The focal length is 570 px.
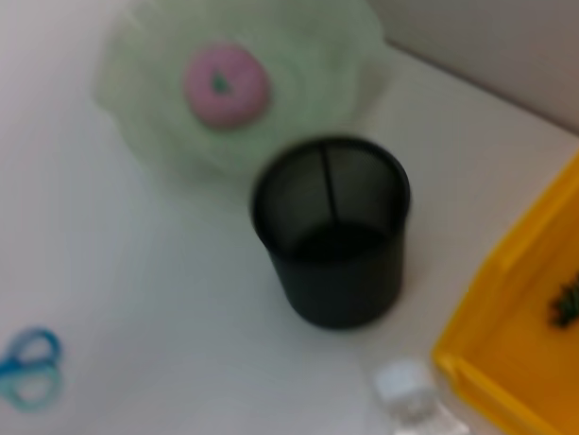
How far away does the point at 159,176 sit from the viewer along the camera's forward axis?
445 mm

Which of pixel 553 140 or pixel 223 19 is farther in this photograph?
pixel 223 19

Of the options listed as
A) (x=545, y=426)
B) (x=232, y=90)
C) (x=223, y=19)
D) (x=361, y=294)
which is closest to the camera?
(x=545, y=426)

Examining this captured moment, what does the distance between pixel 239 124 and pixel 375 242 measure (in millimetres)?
149

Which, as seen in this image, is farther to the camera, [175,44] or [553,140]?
[175,44]

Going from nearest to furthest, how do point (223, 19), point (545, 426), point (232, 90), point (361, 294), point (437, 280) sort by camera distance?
point (545, 426), point (361, 294), point (437, 280), point (232, 90), point (223, 19)

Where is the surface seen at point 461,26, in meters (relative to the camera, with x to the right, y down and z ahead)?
(0.123, -0.137, 0.413)

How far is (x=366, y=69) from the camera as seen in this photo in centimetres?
46.9

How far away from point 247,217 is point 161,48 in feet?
0.567

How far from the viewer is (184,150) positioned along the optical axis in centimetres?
43.9

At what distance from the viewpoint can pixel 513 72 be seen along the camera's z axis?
0.410 meters

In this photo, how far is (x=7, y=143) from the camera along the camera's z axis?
491 mm

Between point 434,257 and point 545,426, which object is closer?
point 545,426

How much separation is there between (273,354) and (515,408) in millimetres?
147

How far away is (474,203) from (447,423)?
14.7 centimetres

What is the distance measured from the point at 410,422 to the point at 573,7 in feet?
0.853

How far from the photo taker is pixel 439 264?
37.0 cm

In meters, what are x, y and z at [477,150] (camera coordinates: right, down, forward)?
(0.135, -0.048, 0.411)

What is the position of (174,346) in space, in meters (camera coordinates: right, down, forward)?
(-0.074, 0.083, 0.368)

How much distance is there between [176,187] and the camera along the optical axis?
0.437 meters

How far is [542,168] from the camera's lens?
396 mm

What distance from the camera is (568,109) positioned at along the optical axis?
0.398 metres

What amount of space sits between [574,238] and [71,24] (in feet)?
1.593
